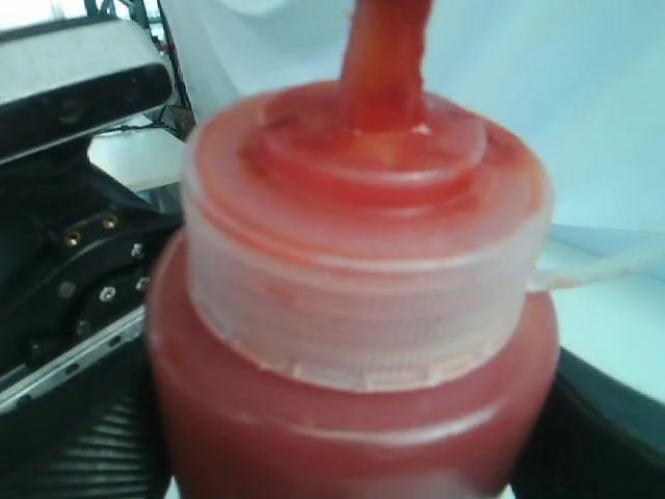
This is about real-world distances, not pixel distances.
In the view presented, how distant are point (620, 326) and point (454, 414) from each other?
644 mm

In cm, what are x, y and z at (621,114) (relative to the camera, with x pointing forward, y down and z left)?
(59.6, -13.0, -33.5)

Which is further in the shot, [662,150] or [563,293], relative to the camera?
[563,293]

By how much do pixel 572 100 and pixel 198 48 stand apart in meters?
0.59

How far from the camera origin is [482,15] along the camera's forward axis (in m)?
0.71

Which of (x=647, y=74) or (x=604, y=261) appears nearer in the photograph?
(x=647, y=74)

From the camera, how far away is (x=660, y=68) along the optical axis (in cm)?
54.0

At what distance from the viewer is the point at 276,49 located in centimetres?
78.6

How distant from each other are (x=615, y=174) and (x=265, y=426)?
0.67 meters

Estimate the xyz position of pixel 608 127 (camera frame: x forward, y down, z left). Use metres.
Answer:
(0.615, -0.119, -0.330)

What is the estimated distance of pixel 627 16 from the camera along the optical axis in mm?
549

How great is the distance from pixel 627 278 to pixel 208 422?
2.522 feet

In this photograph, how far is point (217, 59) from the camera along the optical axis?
862 millimetres

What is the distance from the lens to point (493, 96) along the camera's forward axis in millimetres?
748

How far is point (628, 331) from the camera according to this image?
60.9 centimetres

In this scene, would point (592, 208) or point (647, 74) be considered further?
point (592, 208)

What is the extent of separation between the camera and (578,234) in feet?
2.55

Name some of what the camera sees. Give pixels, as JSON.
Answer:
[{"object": "ribbed cap", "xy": [364, 261]}]
